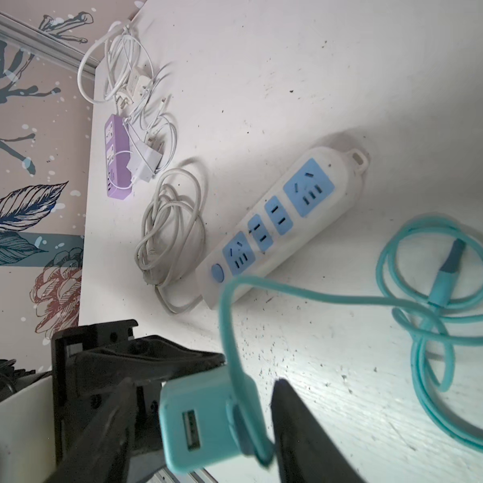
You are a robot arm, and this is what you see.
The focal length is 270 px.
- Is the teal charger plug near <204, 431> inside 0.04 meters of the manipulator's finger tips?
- Yes
